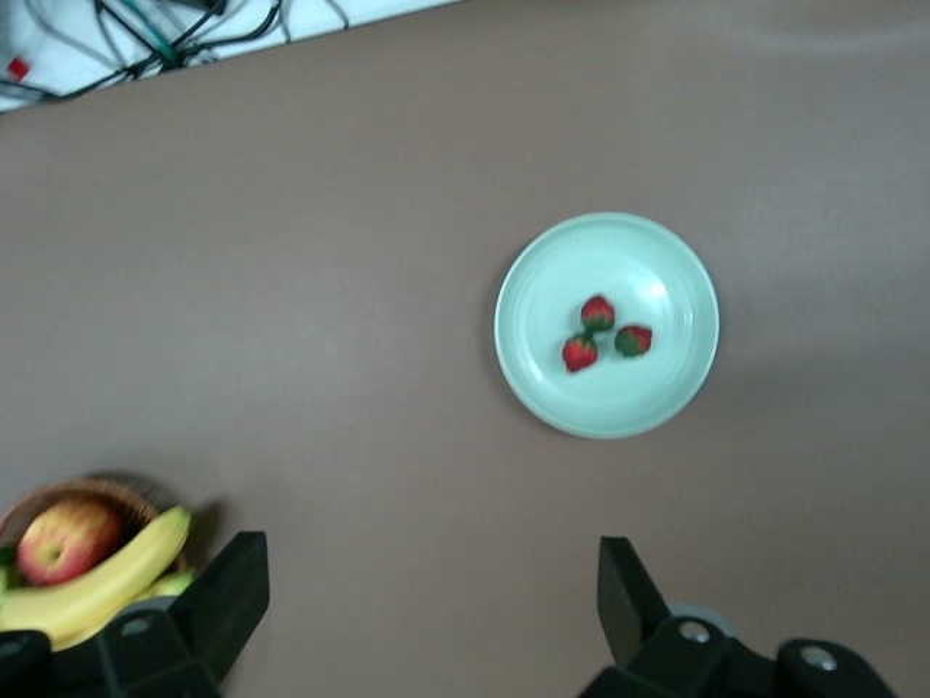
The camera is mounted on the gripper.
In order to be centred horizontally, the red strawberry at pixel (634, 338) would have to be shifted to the left.
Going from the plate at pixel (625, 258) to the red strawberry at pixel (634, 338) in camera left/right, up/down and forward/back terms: 0.00 m right, 0.07 m down and 0.03 m back.
